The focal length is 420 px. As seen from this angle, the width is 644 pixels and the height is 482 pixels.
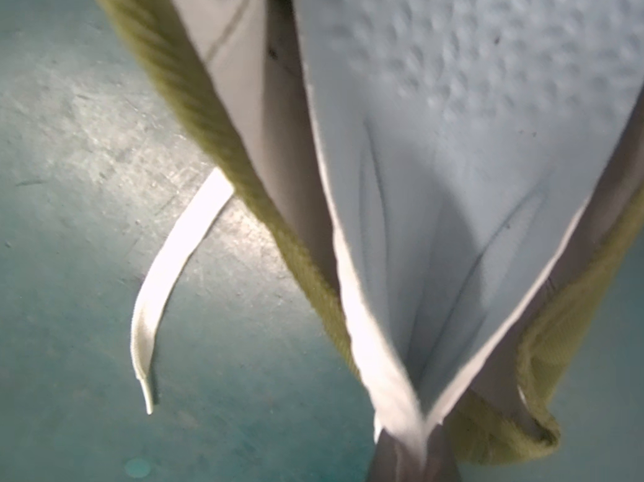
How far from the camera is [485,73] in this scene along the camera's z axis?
3.70 inches

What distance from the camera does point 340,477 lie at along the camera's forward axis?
21.7 cm

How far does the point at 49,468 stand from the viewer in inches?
9.09

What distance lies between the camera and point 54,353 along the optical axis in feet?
0.662

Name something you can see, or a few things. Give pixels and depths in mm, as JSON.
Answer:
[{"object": "insole", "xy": [471, 77], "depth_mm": 95}]

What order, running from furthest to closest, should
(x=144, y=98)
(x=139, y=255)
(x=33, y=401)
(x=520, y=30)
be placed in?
(x=33, y=401), (x=139, y=255), (x=144, y=98), (x=520, y=30)

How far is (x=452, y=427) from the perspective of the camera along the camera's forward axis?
0.189 metres

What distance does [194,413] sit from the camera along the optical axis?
20.8cm

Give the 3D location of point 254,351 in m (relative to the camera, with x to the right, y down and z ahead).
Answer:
(-0.027, 0.044, 0.191)

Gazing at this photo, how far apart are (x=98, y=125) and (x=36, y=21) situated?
3.3 cm

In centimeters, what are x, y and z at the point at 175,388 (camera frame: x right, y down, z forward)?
(-6.2, 6.0, 20.3)

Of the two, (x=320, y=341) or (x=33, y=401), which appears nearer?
(x=320, y=341)

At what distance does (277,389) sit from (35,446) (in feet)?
0.382

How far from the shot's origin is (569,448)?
19.8cm

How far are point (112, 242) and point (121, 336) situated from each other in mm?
41

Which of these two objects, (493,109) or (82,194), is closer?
(493,109)

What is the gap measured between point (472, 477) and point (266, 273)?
147 mm

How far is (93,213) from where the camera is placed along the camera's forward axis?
173mm
